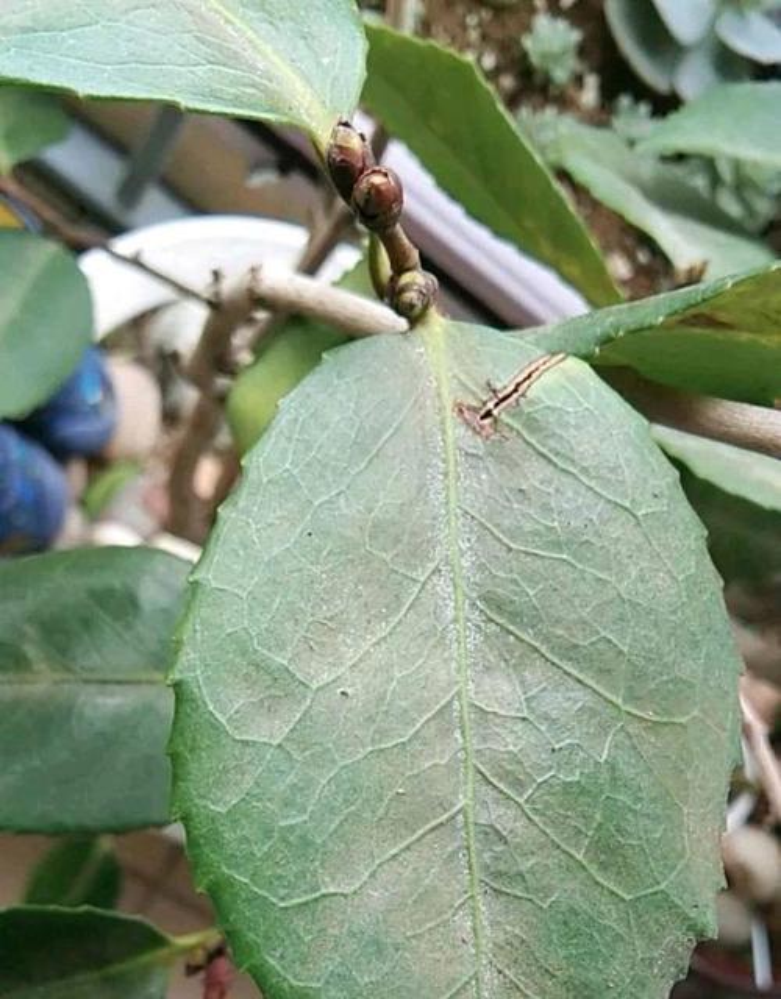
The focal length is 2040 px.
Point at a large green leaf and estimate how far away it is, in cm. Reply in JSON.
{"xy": [478, 155], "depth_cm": 22.6}
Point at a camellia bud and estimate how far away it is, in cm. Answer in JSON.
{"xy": [347, 158], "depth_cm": 17.2}
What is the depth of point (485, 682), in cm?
16.9
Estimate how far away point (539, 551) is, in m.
0.17
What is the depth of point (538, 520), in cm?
17.4
